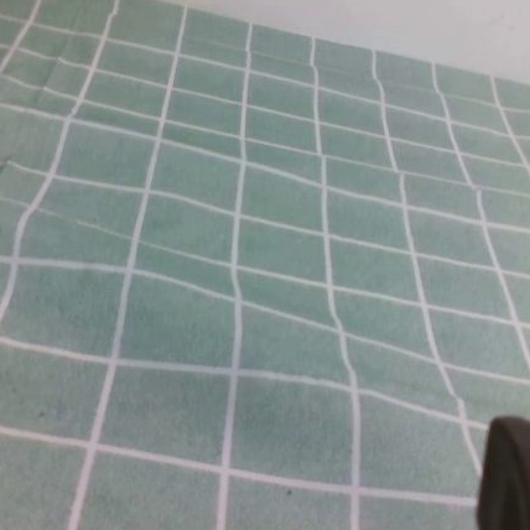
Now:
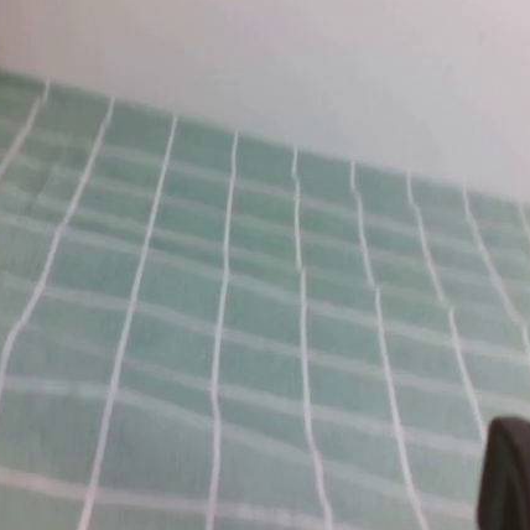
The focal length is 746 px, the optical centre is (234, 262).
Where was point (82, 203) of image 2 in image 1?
[90, 94]
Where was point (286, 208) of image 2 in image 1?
[305, 97]
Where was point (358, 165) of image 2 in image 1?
[380, 54]
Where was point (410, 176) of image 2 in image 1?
[435, 64]
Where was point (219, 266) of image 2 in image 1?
[236, 154]
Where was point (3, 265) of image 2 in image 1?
[12, 153]
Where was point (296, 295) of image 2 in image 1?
[317, 181]
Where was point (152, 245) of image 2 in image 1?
[166, 135]
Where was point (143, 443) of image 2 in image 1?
[162, 318]
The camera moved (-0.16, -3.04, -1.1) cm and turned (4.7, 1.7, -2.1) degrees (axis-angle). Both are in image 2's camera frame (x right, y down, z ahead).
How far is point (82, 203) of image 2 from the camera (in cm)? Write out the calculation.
Match in image 1: (90, 94)
Lens distortion: small
Without the rotation = (90, 94) rotated by (-4.7, -1.7, 2.1) degrees = (74, 151)
Parallax in y = 151 − 203 = -52 px
Pixels from centre = 151 − 262 = -111 px
Depth = (focal length × move down − pixels from centre × move ahead) / parallax = (746 × (-3.04) − (-111) × (-1.1)) / (-52) = (-2267.84 − 122.1) / (-52) = -2389.94 / (-52) = 46.0 cm
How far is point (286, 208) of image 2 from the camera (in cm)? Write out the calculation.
Match in image 1: (305, 97)
Lens distortion: small
Without the rotation = (305, 97) rotated by (-4.7, -1.7, 2.1) degrees = (287, 163)
Parallax in y = 163 − 208 = -45 px
Pixels from centre = 163 − 262 = -99 px
Depth = (focal length × move down − pixels from centre × move ahead) / parallax = (746 × (-3.04) − (-99) × (-1.1)) / (-45) = (-2267.84 − 108.9) / (-45) = -2376.74 / (-45) = 52.8 cm
